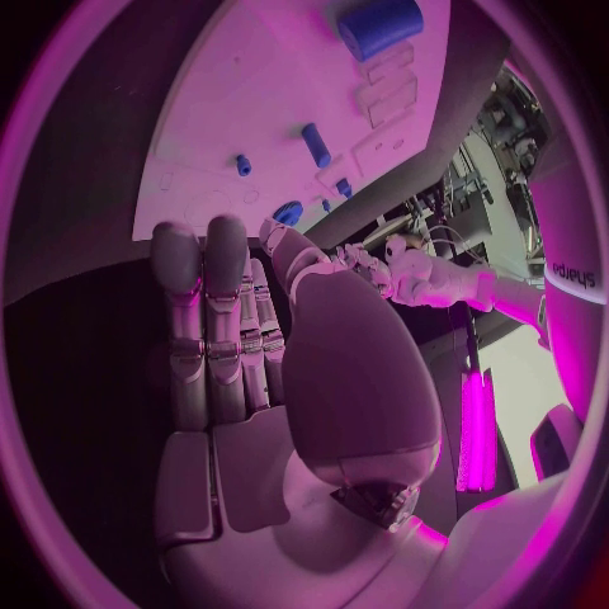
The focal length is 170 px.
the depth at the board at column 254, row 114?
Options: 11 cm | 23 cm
11 cm

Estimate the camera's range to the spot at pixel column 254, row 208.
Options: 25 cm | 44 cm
25 cm

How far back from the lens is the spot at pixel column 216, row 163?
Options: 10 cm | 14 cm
14 cm

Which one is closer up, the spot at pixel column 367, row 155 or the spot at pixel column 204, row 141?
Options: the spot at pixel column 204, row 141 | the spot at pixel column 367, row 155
the spot at pixel column 204, row 141

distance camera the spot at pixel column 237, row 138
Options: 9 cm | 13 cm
13 cm

